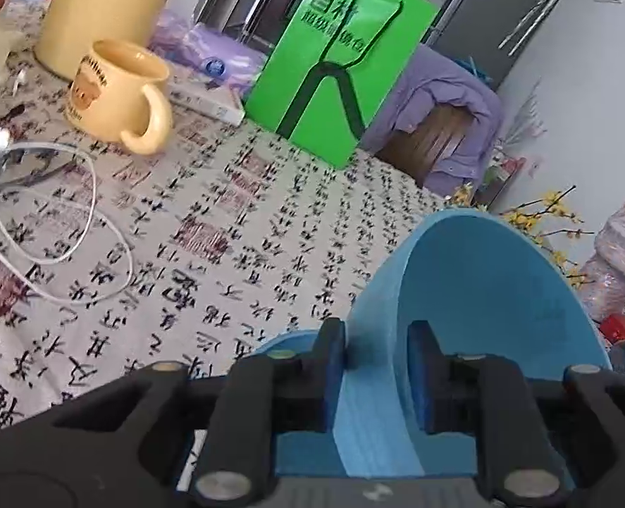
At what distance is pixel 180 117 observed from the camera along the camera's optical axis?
61.0 cm

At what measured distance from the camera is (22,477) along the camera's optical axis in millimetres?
59

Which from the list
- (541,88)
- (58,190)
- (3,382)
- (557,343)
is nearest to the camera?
(557,343)

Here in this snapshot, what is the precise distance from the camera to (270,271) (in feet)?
1.48

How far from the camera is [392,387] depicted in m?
0.12

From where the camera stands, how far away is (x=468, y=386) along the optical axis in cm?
9.8

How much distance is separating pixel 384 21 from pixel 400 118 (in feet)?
2.25

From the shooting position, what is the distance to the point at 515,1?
8.940 ft

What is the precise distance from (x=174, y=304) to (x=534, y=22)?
3.12m

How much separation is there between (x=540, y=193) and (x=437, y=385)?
202.7 cm

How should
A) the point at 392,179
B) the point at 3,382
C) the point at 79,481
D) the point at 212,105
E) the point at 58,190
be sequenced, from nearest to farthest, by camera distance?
the point at 79,481
the point at 3,382
the point at 58,190
the point at 212,105
the point at 392,179

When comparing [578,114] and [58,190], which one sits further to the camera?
[578,114]

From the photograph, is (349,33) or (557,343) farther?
(349,33)

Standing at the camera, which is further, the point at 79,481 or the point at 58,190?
the point at 58,190

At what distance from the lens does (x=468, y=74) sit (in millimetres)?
1309

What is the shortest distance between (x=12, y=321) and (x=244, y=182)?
32.8 cm

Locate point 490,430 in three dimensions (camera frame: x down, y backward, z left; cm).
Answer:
(2.7, -7.4, -2.6)

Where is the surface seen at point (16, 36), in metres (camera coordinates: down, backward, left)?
(-0.224, -0.476, 0.333)

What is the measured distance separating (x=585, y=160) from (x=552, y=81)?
797mm

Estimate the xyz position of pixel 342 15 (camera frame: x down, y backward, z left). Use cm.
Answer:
(-31.3, -64.5, -3.4)

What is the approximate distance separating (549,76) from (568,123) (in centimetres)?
53.9

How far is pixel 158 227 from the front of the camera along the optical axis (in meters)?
0.42

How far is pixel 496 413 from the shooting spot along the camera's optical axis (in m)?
0.08
